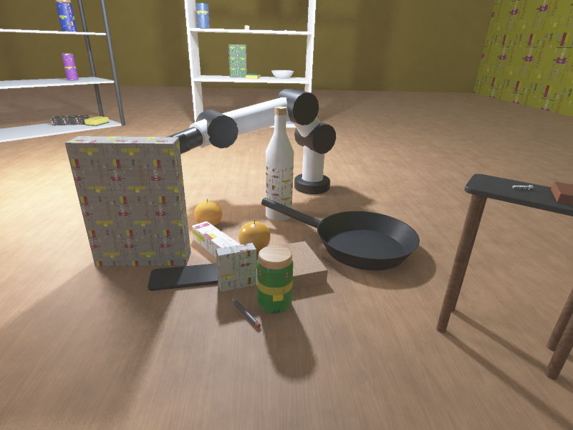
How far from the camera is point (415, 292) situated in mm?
724

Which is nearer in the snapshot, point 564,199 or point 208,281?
point 564,199

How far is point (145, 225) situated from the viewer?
0.740m

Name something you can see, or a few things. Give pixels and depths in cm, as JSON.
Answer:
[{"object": "jar", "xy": [274, 279], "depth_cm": 61.5}, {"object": "pan", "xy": [359, 236], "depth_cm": 91.9}, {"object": "phone", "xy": [183, 276], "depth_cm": 73.6}, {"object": "bottle", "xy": [279, 167], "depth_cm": 93.4}]

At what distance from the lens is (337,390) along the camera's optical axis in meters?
0.512

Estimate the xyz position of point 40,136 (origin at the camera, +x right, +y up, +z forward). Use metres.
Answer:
(-1.224, 0.390, 1.778)

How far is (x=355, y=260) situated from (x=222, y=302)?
29.4 cm

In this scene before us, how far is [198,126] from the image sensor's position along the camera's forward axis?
3.201ft

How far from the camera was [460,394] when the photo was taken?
0.512 m

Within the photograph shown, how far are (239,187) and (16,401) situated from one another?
0.842 meters

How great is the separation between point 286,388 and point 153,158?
469mm

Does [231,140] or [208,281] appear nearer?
[208,281]

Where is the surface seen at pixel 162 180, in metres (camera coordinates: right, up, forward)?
(-0.243, 0.067, 0.701)

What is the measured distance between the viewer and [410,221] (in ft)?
3.345

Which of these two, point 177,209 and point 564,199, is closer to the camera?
point 564,199

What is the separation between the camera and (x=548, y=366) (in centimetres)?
54.2

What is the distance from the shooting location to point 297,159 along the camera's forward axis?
1538 mm

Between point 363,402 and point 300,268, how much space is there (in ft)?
0.955
